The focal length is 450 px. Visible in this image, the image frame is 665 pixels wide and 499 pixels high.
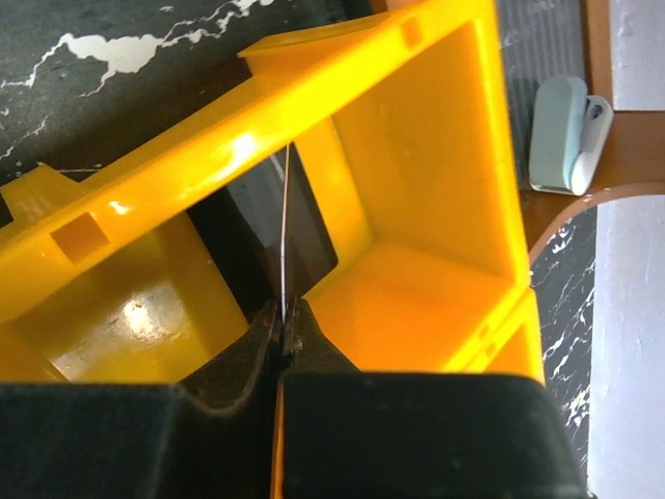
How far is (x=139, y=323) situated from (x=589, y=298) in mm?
452

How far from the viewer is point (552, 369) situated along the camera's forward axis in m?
0.447

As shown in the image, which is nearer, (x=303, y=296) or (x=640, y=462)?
(x=303, y=296)

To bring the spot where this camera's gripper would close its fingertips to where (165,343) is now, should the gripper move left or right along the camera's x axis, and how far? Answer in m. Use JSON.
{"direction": "left", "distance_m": 0.048}

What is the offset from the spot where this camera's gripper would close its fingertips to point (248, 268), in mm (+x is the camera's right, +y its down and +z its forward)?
(-19, -11, 37)

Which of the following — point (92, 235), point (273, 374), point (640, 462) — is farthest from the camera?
point (640, 462)

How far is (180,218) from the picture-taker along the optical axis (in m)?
0.162

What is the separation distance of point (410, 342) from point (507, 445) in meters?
0.143

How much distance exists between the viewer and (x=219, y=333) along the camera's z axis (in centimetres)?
18.4

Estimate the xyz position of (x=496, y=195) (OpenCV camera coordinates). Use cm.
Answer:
(5.7, -1.9, 15.9)

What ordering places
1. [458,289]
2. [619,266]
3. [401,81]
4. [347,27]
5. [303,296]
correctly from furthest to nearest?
[619,266] > [303,296] > [458,289] > [401,81] > [347,27]

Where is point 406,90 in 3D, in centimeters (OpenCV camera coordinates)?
(2.5, -5.4, 15.7)

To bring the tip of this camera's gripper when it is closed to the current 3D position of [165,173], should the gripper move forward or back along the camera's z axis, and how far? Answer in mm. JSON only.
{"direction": "back", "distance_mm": 69}

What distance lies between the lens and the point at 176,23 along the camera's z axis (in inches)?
5.82

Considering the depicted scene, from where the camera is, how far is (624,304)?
1.572 feet

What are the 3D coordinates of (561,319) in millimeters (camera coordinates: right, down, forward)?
(214, 66, 432)

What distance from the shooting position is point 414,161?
0.579 ft

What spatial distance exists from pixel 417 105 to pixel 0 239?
0.137 meters

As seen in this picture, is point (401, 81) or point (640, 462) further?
point (640, 462)

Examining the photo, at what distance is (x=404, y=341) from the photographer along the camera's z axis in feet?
0.569

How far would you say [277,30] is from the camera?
0.172 m

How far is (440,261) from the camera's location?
0.663 feet

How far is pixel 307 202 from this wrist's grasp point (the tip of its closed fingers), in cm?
6.3

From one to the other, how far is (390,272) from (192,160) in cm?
14.0

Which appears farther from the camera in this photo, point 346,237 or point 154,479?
point 346,237

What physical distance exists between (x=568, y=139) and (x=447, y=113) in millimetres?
149

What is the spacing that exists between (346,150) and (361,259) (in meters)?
0.054
